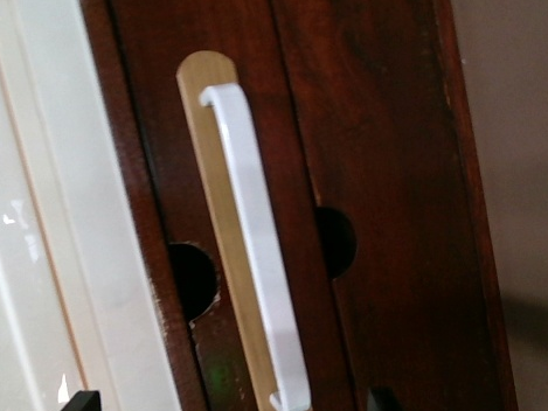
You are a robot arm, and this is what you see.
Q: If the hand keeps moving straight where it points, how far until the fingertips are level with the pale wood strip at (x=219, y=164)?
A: around 0.071 metres
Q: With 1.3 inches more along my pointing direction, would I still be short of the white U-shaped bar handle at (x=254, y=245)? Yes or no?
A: yes
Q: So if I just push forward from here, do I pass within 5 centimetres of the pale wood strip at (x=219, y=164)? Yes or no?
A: no
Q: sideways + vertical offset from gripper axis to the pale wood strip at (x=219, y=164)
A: left 0.010 metres / up 0.073 metres
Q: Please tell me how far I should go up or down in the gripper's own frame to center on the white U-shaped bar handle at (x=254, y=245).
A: up 0.037 metres
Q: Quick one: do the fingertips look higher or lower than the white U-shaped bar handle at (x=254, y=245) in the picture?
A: lower
